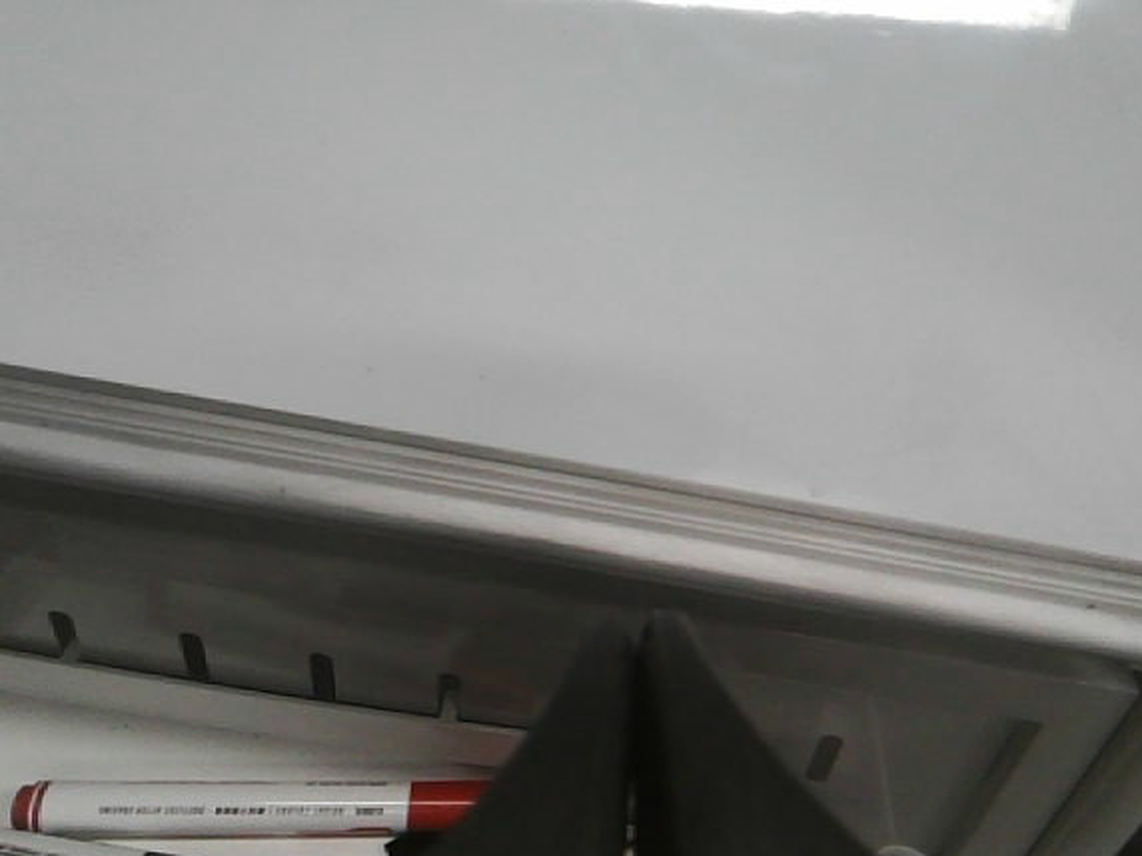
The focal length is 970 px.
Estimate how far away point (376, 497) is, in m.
0.20
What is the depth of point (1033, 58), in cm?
21.3
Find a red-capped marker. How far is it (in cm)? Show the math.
Location: (242, 807)
Endpoints: (247, 784), (247, 838)
Span in pixels = 838 - 784 = 54 px
True span: about 1.6 cm
Distance = focal length * true span / span in pixels = 970 * 1.6 / 54 = 28.7 cm
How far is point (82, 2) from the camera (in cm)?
20.3
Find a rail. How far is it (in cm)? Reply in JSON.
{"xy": [601, 507], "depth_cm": 19.9}
